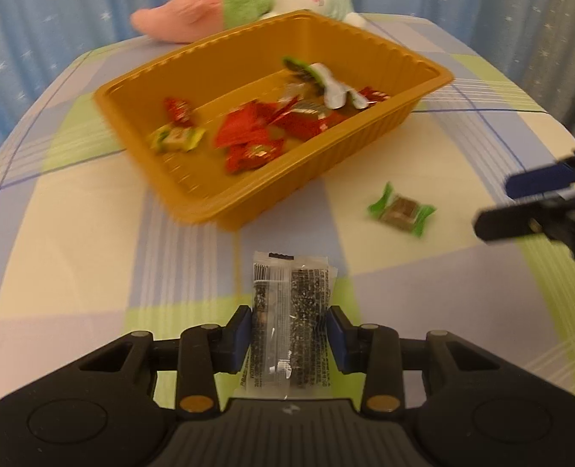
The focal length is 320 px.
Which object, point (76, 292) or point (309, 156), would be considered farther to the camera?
point (76, 292)

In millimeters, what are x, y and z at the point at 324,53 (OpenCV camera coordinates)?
(43, -214, 334)

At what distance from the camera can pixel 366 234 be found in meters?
0.219

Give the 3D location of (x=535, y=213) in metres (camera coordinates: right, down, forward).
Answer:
(0.116, -0.010, 0.116)

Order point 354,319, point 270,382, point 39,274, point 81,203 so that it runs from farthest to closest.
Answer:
1. point 81,203
2. point 39,274
3. point 354,319
4. point 270,382

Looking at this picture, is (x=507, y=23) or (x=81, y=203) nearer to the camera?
(x=81, y=203)

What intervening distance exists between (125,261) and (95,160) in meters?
0.144

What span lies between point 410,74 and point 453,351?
0.919 feet

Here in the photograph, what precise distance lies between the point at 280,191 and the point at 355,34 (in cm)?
21.5

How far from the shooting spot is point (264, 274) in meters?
0.166

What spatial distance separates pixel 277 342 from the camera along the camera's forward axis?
146 millimetres

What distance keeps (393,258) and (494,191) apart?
0.435 feet

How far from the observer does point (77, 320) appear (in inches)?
7.18

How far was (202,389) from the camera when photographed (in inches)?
2.57

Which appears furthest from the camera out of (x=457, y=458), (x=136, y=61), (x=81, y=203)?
(x=136, y=61)

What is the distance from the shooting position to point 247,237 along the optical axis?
0.221 meters

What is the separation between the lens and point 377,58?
28.9 cm

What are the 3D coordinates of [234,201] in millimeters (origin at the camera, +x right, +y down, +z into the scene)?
(-27, -16, 157)

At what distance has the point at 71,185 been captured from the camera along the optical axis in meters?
0.262

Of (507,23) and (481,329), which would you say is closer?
(481,329)

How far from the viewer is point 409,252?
0.687 feet

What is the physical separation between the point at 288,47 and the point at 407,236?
0.891 ft

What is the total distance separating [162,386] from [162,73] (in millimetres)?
273
